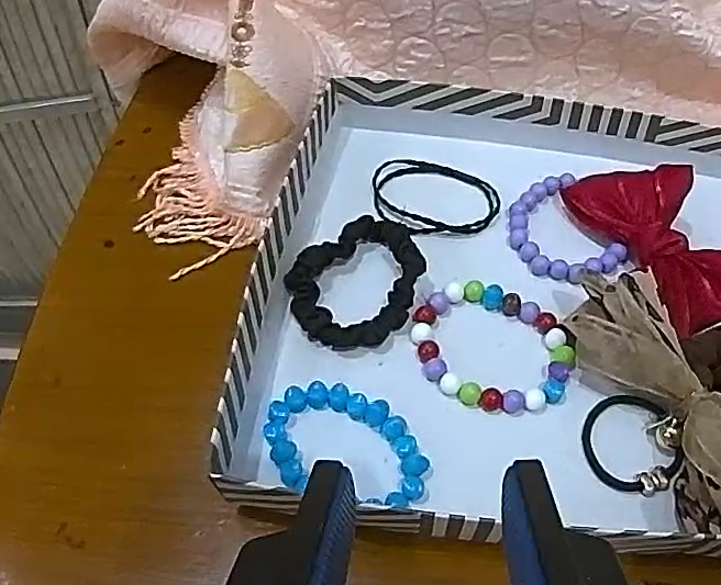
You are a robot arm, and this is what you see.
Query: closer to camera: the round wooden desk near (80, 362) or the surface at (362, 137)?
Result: The round wooden desk near (80, 362).
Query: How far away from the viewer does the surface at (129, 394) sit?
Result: 0.296 m.
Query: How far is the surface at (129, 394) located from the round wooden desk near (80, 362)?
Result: 0.034 m.
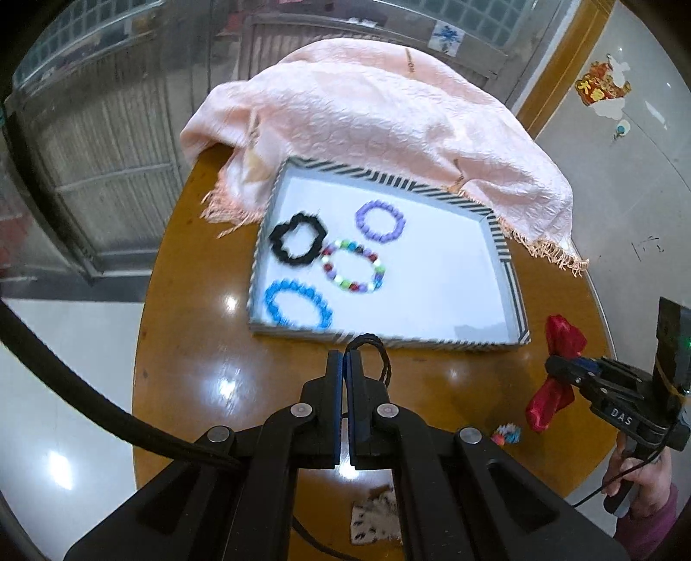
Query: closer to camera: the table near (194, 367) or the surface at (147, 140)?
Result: The table near (194, 367).
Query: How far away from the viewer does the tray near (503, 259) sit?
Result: 0.341 m.
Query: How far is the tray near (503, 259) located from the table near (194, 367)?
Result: 0.413 m.
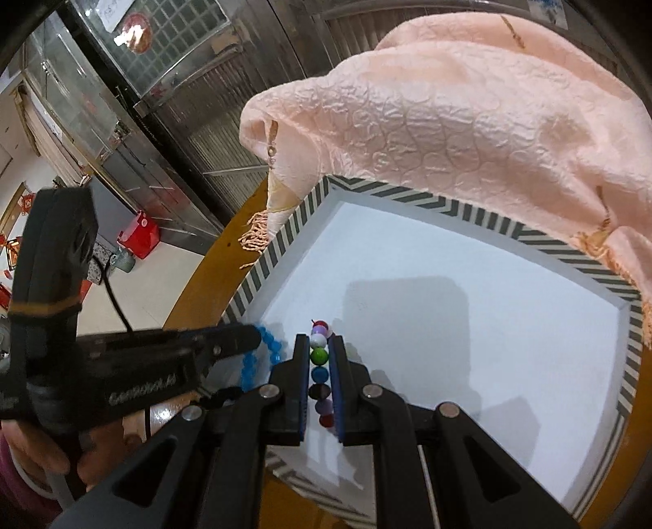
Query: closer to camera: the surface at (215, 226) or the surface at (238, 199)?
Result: The surface at (238, 199).
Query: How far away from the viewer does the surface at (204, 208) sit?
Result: 1.206 m.
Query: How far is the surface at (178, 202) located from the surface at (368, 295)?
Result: 1.481 m.
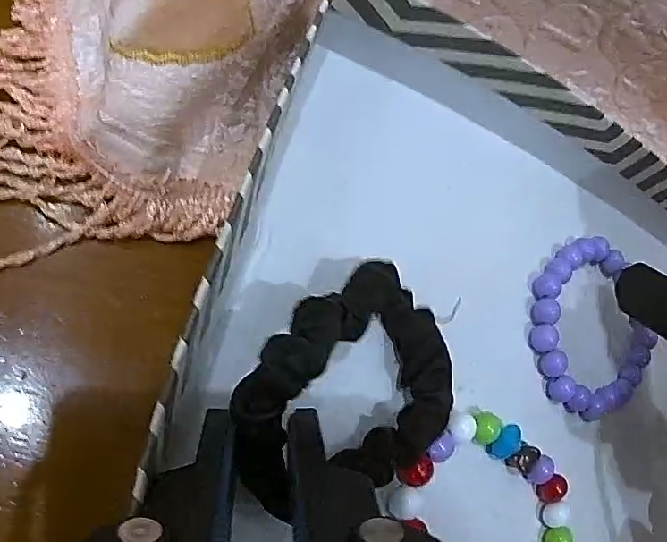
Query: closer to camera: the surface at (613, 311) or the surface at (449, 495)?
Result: The surface at (449, 495).
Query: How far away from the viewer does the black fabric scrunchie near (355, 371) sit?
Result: 0.148 m.
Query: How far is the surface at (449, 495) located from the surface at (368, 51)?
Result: 0.141 m.
